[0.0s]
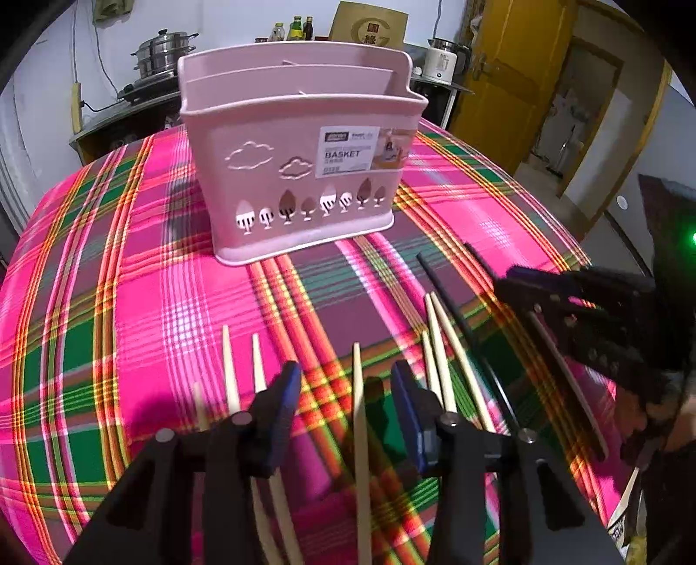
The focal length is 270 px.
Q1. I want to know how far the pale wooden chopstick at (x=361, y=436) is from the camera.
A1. 123 mm from the camera.

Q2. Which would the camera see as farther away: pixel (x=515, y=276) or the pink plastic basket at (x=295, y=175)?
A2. Pixel (x=515, y=276) is more distant.

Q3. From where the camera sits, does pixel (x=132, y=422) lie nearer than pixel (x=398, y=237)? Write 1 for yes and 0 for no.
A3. 1

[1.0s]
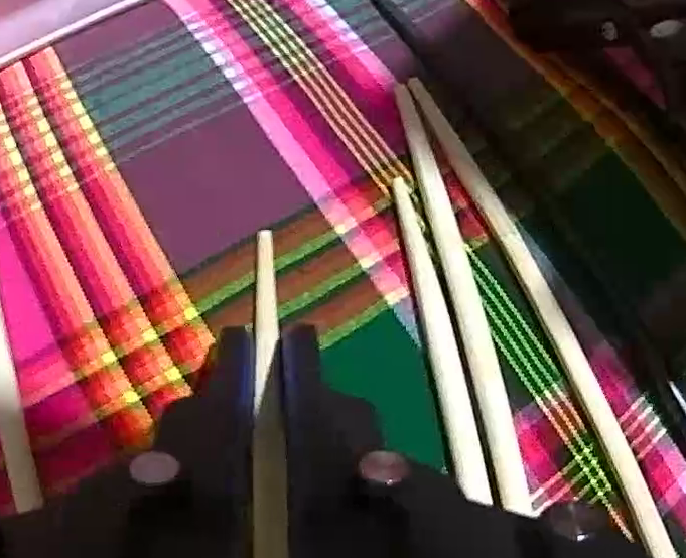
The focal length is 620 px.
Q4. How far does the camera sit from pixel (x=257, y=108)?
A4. Roughly 152 mm from the viewpoint.

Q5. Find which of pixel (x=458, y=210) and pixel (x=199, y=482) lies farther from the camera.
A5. Pixel (x=458, y=210) is farther.

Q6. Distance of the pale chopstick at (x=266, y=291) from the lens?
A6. 134 mm.

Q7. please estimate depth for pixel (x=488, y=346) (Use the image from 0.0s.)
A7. It's 160 mm away.

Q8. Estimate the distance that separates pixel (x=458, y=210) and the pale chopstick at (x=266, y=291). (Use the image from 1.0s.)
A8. I'd say 50 mm.

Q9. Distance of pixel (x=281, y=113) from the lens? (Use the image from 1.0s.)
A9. Approximately 152 mm.

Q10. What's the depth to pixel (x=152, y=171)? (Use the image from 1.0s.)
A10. About 143 mm from the camera.

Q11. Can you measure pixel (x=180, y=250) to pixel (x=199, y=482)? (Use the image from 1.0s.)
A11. Close to 67 mm.

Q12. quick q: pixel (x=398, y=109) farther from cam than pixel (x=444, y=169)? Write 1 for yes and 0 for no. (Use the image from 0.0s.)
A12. 0

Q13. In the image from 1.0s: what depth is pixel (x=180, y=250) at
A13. 136 mm, roughly.

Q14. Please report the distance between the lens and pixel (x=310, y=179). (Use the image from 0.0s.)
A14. 149 mm, roughly.

